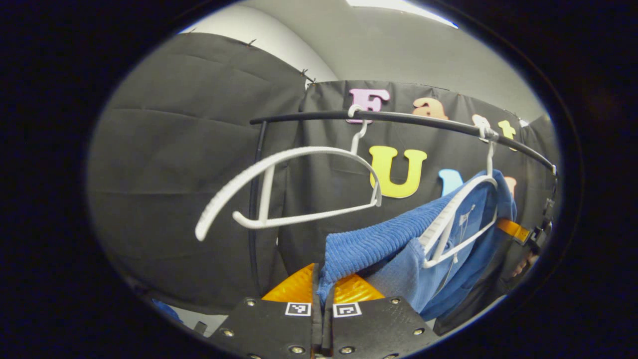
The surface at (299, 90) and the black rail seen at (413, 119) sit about 1177 mm from each other.
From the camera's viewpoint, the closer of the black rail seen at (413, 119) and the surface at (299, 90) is the black rail seen at (413, 119).
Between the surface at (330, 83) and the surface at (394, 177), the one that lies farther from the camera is the surface at (330, 83).
